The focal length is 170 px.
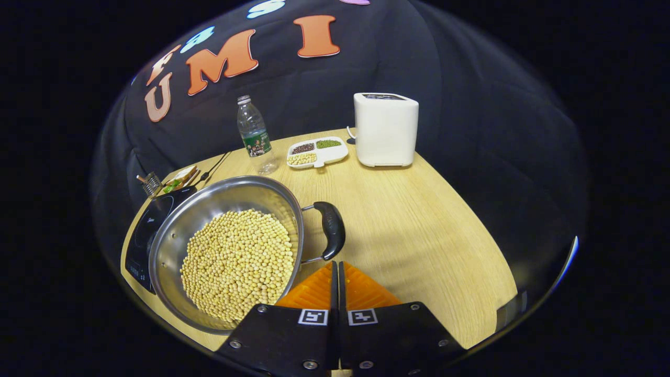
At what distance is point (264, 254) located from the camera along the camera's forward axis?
193 mm

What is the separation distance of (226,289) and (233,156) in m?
0.515

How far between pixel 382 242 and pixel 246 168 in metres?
0.407

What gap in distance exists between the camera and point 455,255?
0.167m

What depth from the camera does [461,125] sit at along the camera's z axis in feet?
1.585

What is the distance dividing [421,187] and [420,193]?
0.022 meters

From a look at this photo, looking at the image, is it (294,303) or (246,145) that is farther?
(246,145)

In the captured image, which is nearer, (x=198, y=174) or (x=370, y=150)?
(x=370, y=150)

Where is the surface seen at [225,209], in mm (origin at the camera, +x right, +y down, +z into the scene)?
(-196, 35, 252)

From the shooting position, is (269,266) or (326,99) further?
(326,99)

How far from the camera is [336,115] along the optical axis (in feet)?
1.957

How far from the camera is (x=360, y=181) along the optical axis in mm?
313

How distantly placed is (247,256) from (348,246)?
0.454 feet

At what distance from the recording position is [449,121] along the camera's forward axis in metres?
0.522

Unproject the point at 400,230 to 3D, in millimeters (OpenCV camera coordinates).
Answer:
(90, 60, 217)

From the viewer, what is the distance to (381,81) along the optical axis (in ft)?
1.633

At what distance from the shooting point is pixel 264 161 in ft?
1.170

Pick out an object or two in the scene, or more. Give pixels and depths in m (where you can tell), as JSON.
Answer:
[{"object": "table", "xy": [419, 230], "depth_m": 0.210}, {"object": "shiny silver pot", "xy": [172, 235]}, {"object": "glossy black handle", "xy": [333, 228]}, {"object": "toaster", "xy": [386, 129], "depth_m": 0.272}, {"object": "divided dish", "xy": [316, 151], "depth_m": 0.399}]
